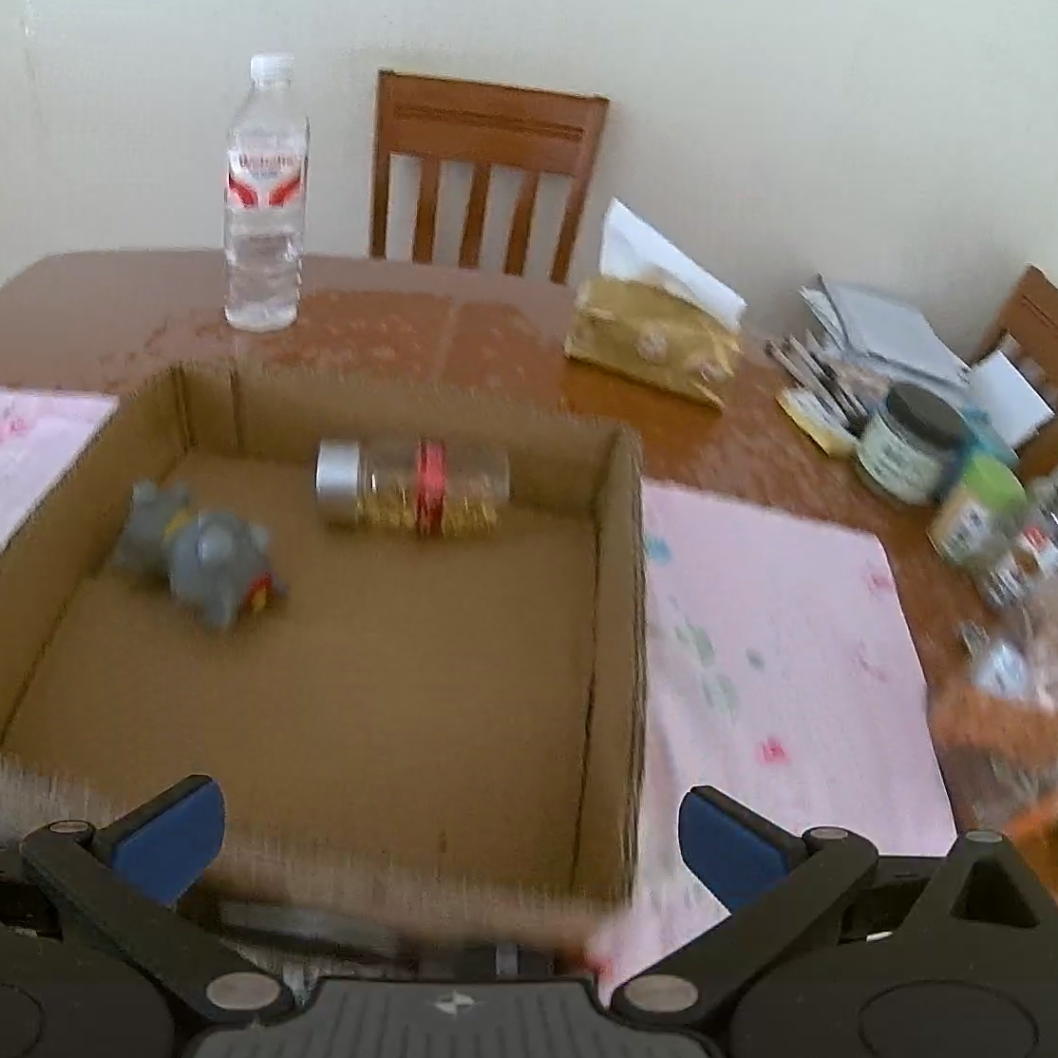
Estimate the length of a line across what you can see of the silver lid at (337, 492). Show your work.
Real size ≈ 3.8 cm
Endpoints: (336, 522), (340, 441)
Size in the image = √((340 - 336)² + (522 - 441)²) = 81 px
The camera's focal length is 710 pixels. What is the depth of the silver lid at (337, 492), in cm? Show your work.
Distance from the camera = focal length × real size / size in the image = 710 × 3.8 / 81 = 33.3 cm
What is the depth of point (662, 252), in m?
0.431
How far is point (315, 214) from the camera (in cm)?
112.5
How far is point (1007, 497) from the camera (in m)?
0.366
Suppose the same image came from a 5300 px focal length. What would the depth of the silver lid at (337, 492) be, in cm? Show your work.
Distance from the camera = focal length × real size / size in the image = 5300 × 3.8 / 81 = 248.6 cm
